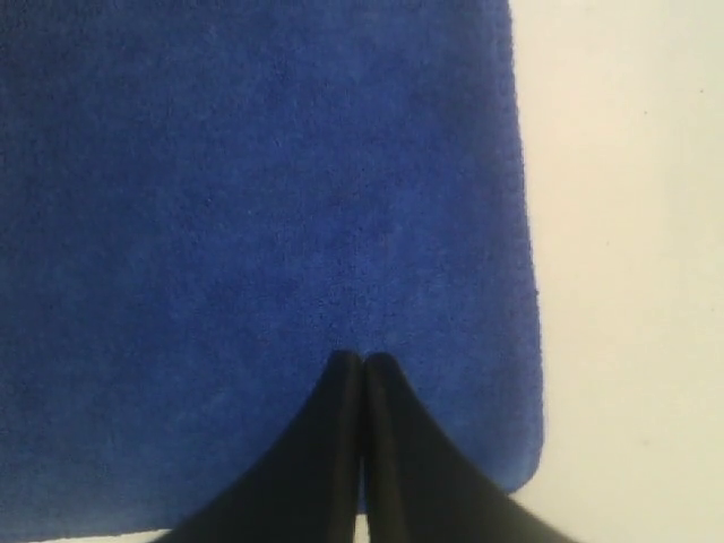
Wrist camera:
Prompt: Depth to point (52, 207), please. Give it in m. Return JSON.
Response: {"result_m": 0.170}

Prompt: Which one's further back, point (596, 86) or point (376, 488)? Return JSON.
Response: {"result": "point (596, 86)"}

Prompt: Depth of point (534, 217) from the viewer (m)? Return JSON.
Response: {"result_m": 0.167}

Prompt: What distance separates point (458, 517) from the camera (m)? Return JSON.
Response: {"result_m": 0.063}

Prompt: How far does point (458, 517) sit from point (376, 488) (m)? Return JSON.
Response: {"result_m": 0.020}

Prompt: If I'm looking through this camera, how far away is point (639, 364) (m)? Return JSON.
Response: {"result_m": 0.169}

Prompt: Is distance camera to point (187, 24) smaller than 0.4 m? Return JSON.
Response: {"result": true}

